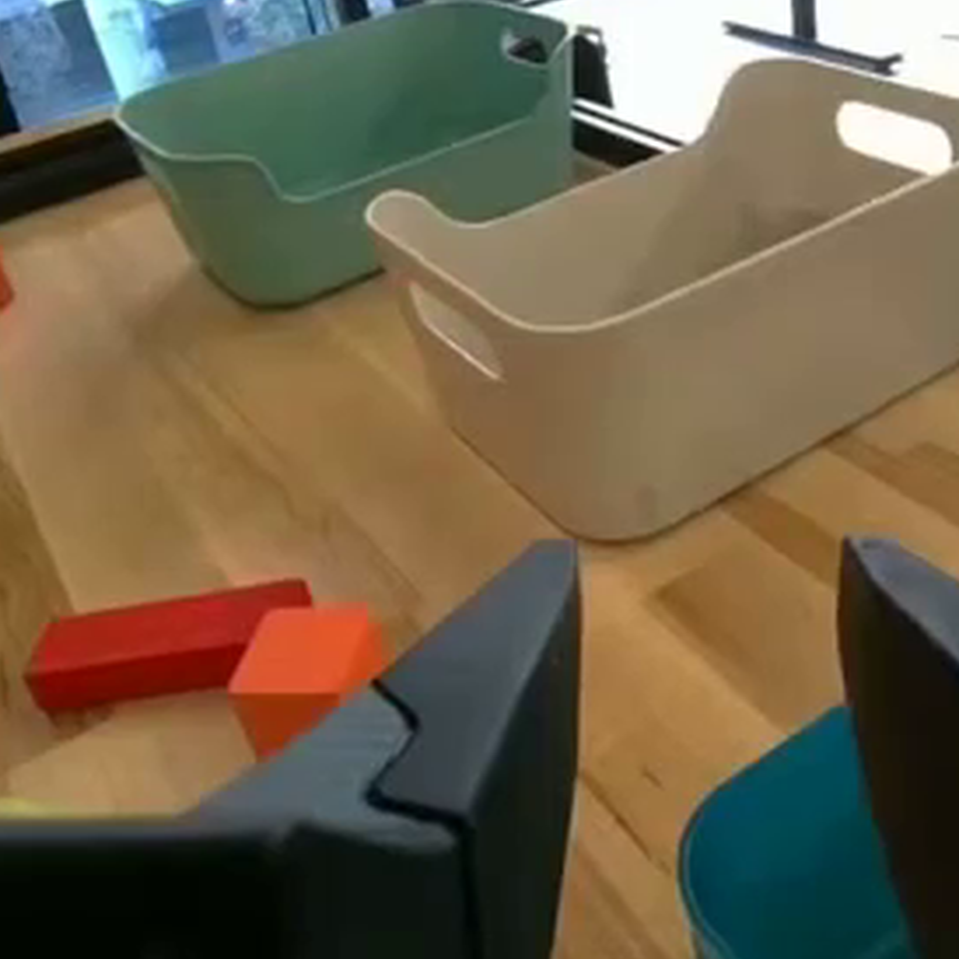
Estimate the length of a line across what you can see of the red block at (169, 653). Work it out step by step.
Actual size ≈ 2.5 cm
Edges: (162, 604), (176, 690)
Apparent size = sqrt((176 - 162)^2 + (690 - 604)^2) = 87 px
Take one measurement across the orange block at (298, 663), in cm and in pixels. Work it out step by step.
Actual size ≈ 3.8 cm
Edges: (240, 709), (367, 610)
Apparent size = sqrt((367 - 240)^2 + (709 - 610)^2) = 161 px
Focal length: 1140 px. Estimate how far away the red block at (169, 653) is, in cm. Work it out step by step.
Distance from the camera = focal length * actual size / apparent size = 1140 * 2.5 / 87 = 32.8 cm
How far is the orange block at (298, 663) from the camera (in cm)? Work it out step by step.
Distance from the camera = focal length * actual size / apparent size = 1140 * 3.8 / 161 = 26.9 cm
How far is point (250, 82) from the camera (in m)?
0.589
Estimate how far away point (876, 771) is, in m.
0.093
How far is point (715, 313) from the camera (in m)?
0.317
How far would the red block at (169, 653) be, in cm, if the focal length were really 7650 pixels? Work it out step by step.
Distance from the camera = focal length * actual size / apparent size = 7650 * 2.5 / 87 = 219.8 cm
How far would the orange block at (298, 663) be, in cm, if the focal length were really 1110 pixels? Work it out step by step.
Distance from the camera = focal length * actual size / apparent size = 1110 * 3.8 / 161 = 26.2 cm
